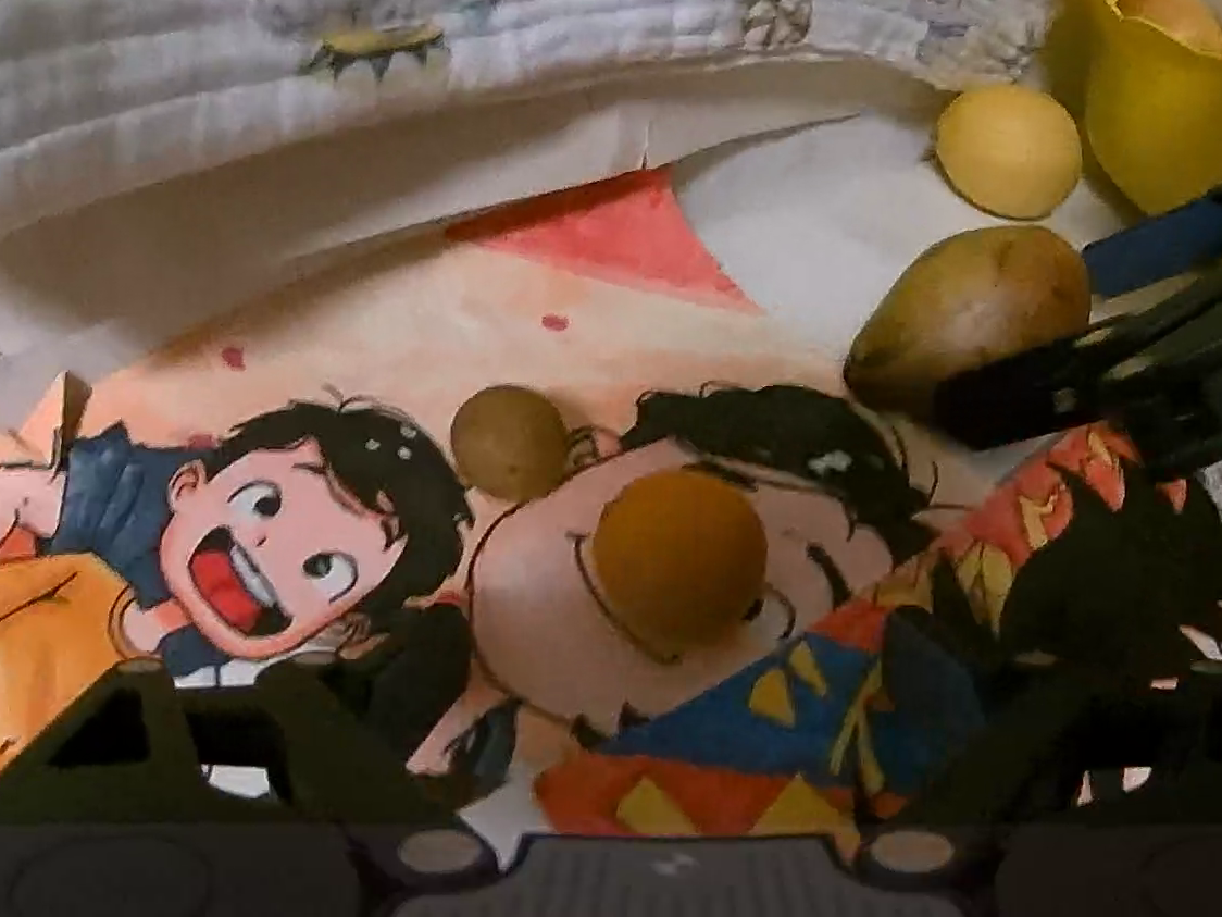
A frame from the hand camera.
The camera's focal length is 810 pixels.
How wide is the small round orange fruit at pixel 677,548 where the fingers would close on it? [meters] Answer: 0.035 m
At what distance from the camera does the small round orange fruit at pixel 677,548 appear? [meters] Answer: 0.153 m
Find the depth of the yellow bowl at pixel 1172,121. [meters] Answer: 0.262 m
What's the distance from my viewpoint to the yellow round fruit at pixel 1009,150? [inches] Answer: 11.3 in
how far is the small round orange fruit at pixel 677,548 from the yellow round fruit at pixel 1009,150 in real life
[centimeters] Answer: 22.8 cm
